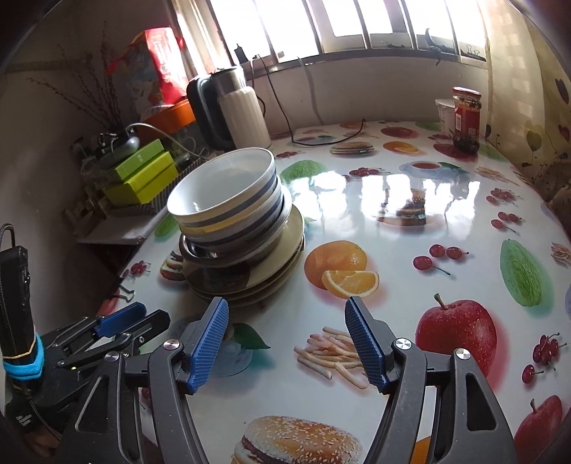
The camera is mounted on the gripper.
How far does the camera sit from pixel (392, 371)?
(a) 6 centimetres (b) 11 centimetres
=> (a) 6 centimetres
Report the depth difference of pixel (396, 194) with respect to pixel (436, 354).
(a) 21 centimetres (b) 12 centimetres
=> (a) 21 centimetres
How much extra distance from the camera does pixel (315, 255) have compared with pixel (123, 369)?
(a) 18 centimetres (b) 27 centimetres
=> (a) 18 centimetres
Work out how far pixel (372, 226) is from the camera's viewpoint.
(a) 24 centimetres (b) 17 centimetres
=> (a) 24 centimetres
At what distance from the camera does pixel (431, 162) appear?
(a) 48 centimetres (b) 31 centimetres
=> (b) 31 centimetres
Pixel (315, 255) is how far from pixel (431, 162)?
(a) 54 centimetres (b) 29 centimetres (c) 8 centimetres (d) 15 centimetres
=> (b) 29 centimetres
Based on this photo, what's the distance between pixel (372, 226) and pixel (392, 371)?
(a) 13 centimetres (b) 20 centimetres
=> (b) 20 centimetres
